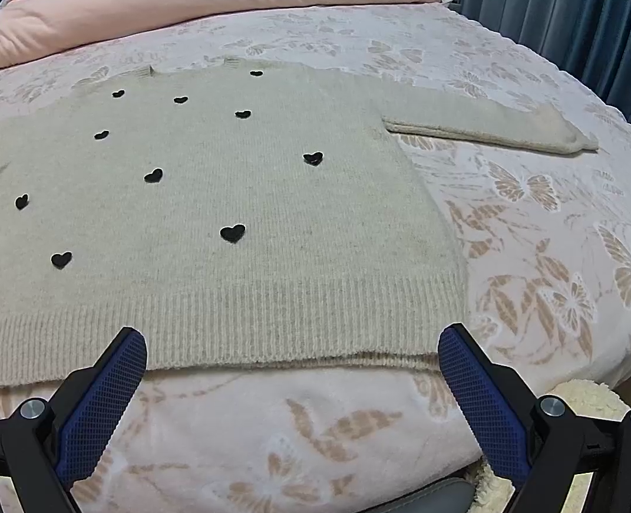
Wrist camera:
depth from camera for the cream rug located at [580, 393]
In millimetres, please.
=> 214 millimetres
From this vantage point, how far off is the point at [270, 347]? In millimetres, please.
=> 228 millimetres
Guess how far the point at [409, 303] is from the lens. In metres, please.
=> 0.255 metres
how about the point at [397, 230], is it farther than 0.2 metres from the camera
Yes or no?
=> yes
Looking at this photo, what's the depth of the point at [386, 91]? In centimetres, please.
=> 50.9 centimetres
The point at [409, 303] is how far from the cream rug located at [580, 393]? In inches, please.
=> 6.4 inches
